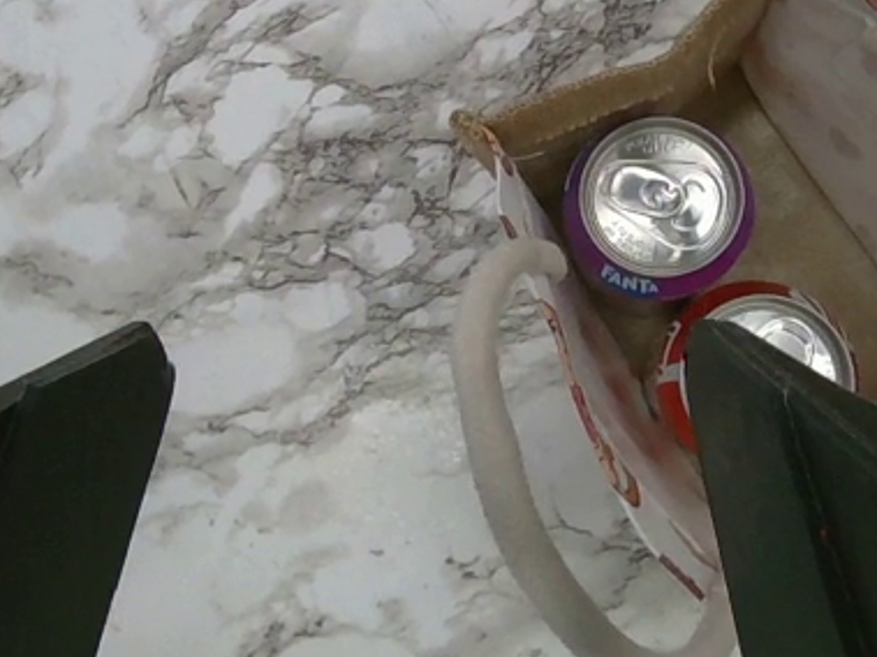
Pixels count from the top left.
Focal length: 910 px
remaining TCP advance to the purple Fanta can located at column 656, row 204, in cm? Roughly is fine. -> 12cm
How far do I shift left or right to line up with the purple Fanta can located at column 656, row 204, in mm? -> right: 70mm
